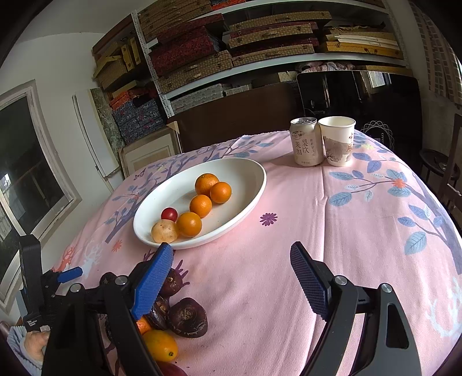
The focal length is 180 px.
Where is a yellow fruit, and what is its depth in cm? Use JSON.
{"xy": [201, 204], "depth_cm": 27.1}
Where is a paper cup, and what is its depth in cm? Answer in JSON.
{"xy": [337, 130], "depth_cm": 24.5}
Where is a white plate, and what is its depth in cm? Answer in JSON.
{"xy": [246, 176], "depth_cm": 34.0}
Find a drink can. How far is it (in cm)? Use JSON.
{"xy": [305, 130], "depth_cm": 28.8}
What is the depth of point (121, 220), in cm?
37.9
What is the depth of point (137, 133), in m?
1.343
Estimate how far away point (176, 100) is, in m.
1.118
